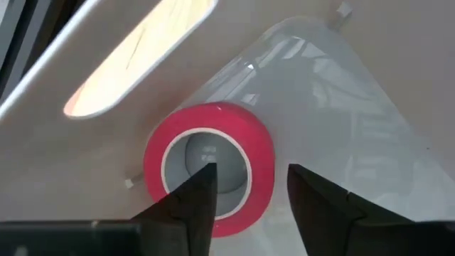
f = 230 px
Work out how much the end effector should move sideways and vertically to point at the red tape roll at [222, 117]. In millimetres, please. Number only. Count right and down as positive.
[-13, -27]
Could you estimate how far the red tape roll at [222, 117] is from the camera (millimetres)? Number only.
98
